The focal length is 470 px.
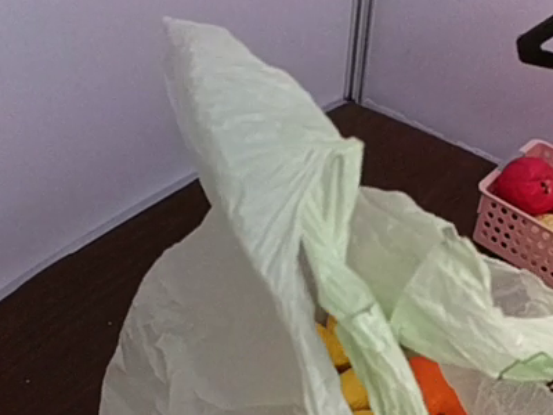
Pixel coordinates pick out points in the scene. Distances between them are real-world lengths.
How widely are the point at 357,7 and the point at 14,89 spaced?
614mm

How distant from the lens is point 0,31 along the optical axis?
409 mm

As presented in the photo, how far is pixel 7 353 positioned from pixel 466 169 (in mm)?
689

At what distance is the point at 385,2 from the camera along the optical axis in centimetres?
79.2

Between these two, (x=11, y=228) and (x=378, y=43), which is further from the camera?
(x=378, y=43)

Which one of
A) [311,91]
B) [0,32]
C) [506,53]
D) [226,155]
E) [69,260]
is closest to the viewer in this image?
[226,155]

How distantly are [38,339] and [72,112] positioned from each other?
260 millimetres

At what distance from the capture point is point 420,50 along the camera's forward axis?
793 mm

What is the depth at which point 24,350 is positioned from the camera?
44.1 cm

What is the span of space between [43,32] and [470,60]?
654 millimetres

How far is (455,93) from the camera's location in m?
0.78

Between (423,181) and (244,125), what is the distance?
0.60m

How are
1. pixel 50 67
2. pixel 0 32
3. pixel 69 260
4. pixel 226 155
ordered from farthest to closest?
pixel 69 260
pixel 50 67
pixel 0 32
pixel 226 155

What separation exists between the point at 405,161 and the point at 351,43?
290mm

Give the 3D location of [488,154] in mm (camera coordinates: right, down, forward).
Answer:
(385, -103, 788)

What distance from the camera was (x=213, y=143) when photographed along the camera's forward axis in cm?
11.1

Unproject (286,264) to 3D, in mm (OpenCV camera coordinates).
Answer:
(2, 12, 97)

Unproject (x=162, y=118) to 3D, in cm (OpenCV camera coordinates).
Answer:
(-15.7, -12.2, 61.9)

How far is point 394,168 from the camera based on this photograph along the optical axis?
0.70m

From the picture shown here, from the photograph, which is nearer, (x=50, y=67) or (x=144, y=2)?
(x=50, y=67)

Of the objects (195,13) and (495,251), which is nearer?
(495,251)

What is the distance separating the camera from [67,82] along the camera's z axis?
19.43 inches

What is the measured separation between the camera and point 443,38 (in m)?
0.75
